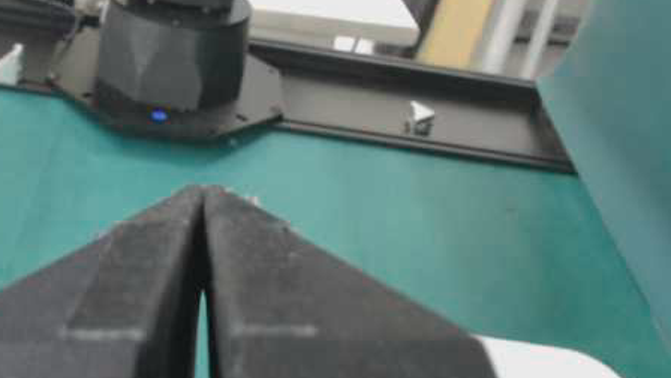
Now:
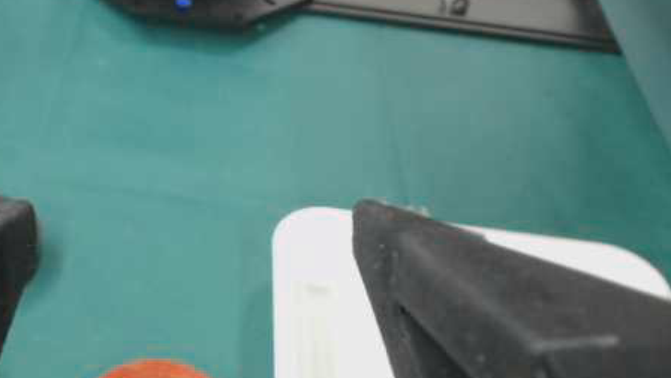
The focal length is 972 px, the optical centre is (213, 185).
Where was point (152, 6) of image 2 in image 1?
[128, 119]
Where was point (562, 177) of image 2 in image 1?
[524, 288]
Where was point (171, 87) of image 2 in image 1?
[146, 196]
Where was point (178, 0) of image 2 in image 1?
[154, 114]
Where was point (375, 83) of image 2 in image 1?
[343, 196]
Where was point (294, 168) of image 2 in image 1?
hidden
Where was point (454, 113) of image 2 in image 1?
[419, 226]
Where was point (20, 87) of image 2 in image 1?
out of view
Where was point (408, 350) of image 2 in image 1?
on the gripper
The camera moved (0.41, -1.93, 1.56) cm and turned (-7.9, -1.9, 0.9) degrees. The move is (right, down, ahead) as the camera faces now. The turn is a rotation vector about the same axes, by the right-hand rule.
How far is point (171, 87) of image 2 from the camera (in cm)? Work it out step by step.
Match in image 1: (146, 196)
Lens distortion: small
Corrected for the turn = (146, 196) rotated by (7.9, 1.9, -0.9) degrees = (177, 62)
Shift in y = 62 - 87 = -25 px
Pixels from centre = 62 - 185 = -123 px
Depth = (focal length * move down - pixels from centre * move ahead) / shift = (972 * (-1.93) - (-123) * 1.56) / (-25) = (-1875.96 - (-191.88)) / (-25) = -1684.08 / (-25) = 67.4 cm
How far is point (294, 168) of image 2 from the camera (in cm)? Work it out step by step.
Match in image 1: hidden, so can't triangulate
Depth by eye ~ 63.0 cm
